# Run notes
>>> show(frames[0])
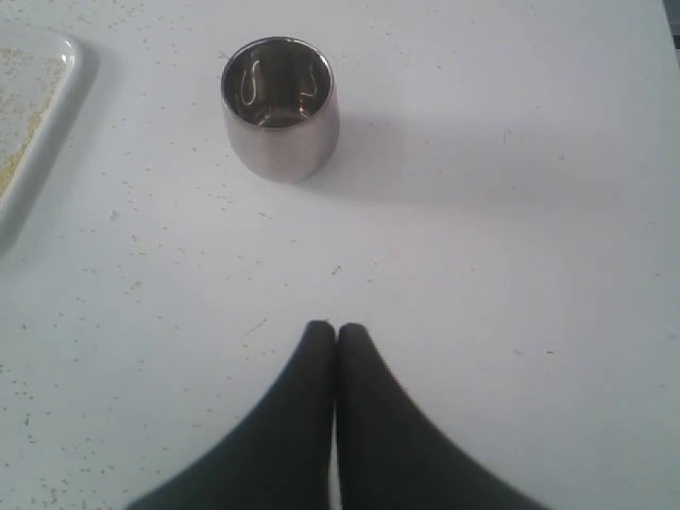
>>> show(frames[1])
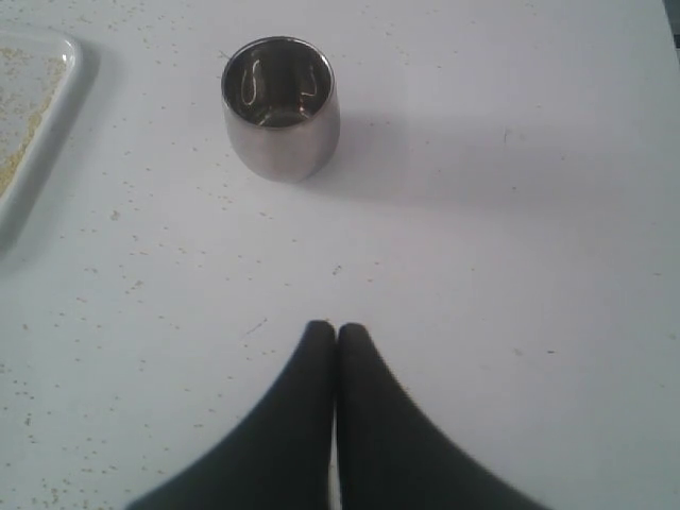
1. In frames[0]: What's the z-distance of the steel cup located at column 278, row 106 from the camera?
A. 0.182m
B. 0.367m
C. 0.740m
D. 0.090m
B.
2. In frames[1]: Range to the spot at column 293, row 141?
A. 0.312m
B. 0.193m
A.
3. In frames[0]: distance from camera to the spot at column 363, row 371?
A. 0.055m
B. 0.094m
B.
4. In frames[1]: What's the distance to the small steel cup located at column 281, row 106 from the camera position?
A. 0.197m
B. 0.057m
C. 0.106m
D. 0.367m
D.
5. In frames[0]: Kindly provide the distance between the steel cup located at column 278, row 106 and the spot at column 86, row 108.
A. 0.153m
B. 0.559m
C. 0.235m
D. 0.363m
A.
